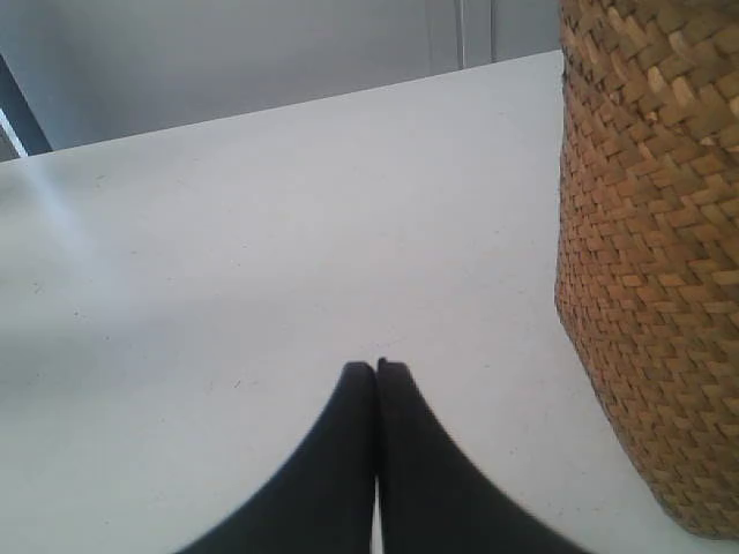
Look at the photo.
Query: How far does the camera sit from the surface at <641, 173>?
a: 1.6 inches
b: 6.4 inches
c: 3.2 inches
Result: b: 6.4 inches
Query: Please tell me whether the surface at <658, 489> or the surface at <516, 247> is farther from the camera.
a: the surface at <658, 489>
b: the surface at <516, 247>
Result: b: the surface at <516, 247>
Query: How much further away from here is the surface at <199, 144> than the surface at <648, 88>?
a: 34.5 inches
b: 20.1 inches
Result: b: 20.1 inches
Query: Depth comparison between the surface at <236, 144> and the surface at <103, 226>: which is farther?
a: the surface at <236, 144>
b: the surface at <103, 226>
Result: a: the surface at <236, 144>
